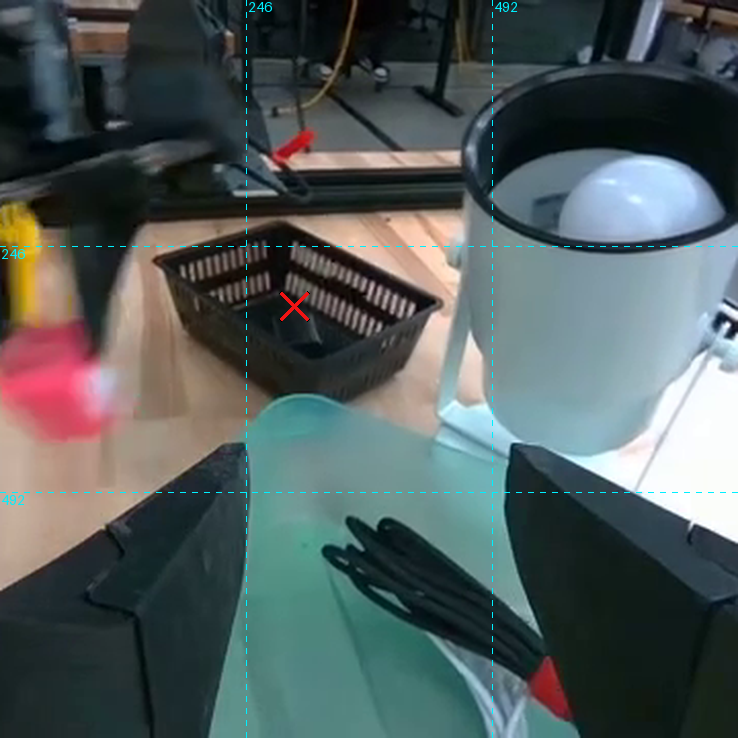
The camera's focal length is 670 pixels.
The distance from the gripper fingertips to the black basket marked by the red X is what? approximately 0.380 m
